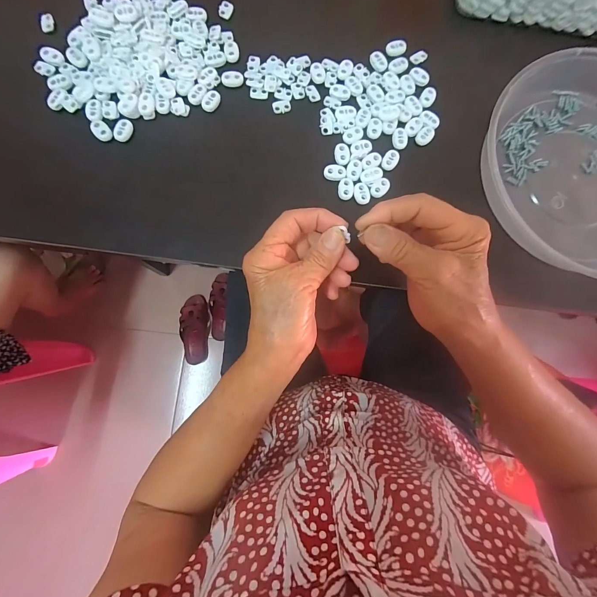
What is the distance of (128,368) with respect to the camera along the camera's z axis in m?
0.998

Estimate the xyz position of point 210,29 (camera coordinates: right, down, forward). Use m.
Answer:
(-0.094, -0.287, 0.310)

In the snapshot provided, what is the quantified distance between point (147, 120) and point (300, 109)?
15.8cm

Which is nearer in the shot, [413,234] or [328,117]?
[413,234]

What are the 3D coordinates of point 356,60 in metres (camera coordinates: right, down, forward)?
(0.063, -0.258, 0.320)

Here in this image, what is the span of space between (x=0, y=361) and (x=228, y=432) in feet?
2.397

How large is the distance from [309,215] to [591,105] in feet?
1.226

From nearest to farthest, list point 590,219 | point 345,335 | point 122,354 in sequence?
point 590,219, point 345,335, point 122,354

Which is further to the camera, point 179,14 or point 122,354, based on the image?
point 122,354

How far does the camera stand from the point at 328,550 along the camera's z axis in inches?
7.82

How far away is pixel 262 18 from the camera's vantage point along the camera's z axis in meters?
0.323

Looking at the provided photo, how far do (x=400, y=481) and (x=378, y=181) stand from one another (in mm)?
266

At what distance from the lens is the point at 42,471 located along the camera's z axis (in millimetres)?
1334

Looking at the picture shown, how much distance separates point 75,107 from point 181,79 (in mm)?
107

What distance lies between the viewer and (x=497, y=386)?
239 mm

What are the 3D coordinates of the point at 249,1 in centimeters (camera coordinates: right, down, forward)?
(-5.5, -32.9, 32.2)

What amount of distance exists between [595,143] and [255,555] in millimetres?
508

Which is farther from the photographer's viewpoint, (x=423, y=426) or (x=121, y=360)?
(x=121, y=360)

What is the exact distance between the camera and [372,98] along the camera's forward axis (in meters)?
0.316

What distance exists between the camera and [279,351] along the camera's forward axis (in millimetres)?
212

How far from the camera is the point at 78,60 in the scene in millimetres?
294

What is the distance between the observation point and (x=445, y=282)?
20.1 centimetres

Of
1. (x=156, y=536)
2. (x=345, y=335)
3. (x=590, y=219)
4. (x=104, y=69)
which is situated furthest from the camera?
(x=345, y=335)
